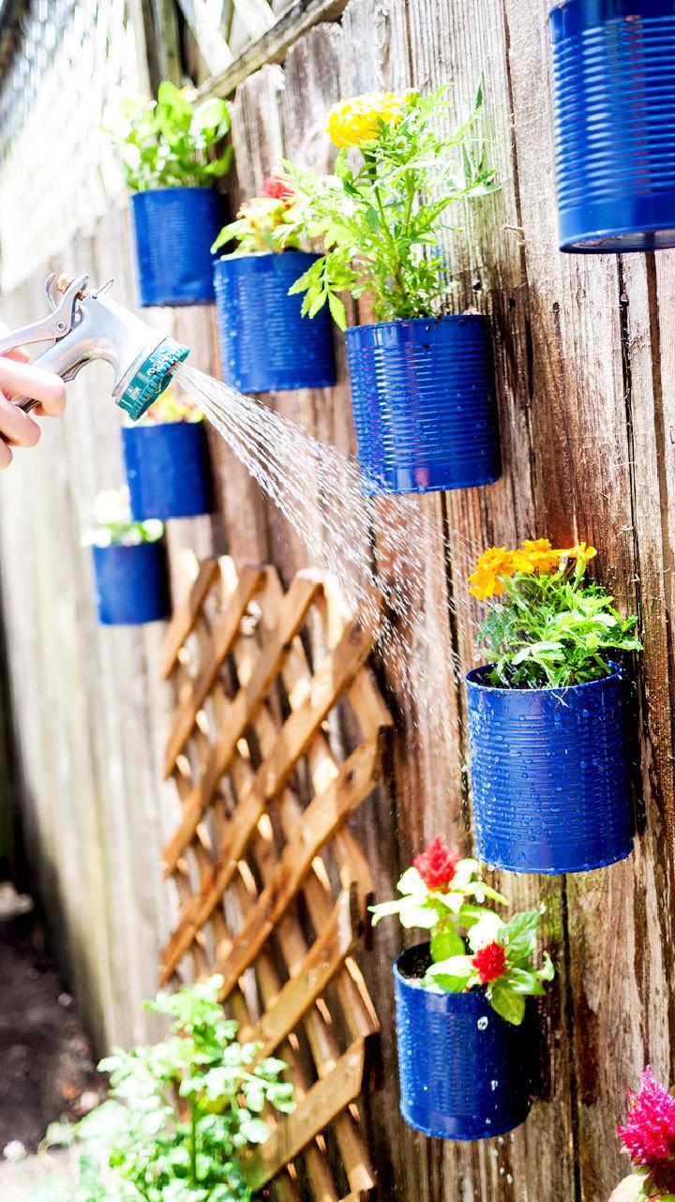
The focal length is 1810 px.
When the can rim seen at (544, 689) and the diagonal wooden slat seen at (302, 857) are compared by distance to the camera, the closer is the can rim.
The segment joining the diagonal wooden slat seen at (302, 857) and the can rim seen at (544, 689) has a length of 0.50 m.
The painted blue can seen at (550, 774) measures 0.11 m across.
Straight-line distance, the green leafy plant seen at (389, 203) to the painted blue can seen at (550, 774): 0.37 m.
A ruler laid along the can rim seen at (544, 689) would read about 0.09 m.
